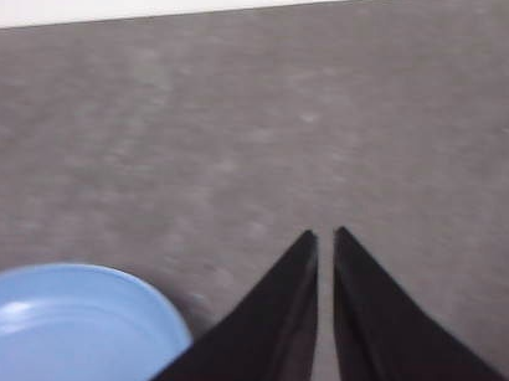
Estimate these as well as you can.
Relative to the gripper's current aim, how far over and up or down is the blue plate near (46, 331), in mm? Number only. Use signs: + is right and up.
[-164, -169]
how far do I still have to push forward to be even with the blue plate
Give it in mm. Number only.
160
